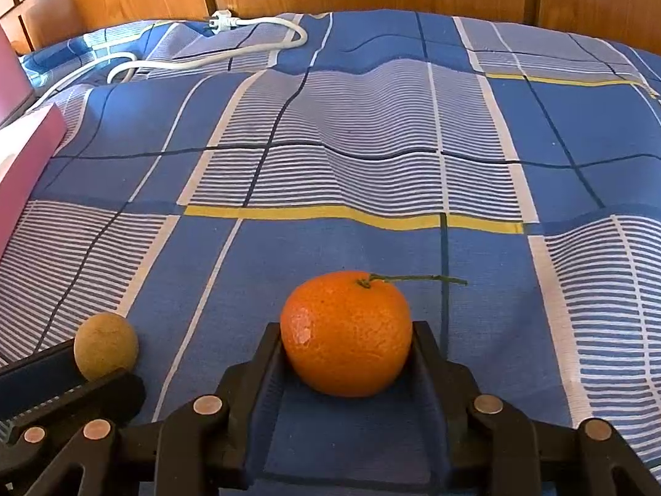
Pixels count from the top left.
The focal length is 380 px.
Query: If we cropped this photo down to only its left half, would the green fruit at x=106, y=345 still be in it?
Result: Yes.
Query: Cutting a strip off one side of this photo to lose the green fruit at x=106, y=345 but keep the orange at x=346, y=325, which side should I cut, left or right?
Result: Left.
